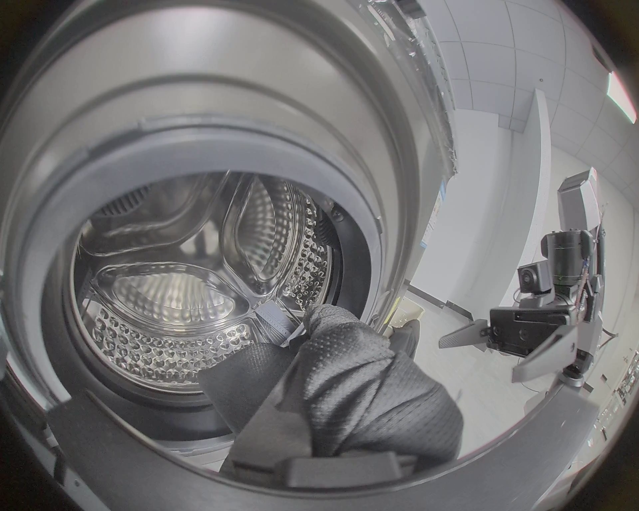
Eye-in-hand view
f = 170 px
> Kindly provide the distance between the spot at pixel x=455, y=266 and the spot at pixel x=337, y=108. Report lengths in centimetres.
250.5
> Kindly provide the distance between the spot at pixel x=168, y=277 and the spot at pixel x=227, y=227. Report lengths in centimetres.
16.7
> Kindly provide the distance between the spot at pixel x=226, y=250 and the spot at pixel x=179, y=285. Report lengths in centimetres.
13.4
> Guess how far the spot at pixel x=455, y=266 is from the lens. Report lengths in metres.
1.871
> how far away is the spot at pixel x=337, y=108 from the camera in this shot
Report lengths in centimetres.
8.1
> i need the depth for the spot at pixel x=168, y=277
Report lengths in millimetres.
289
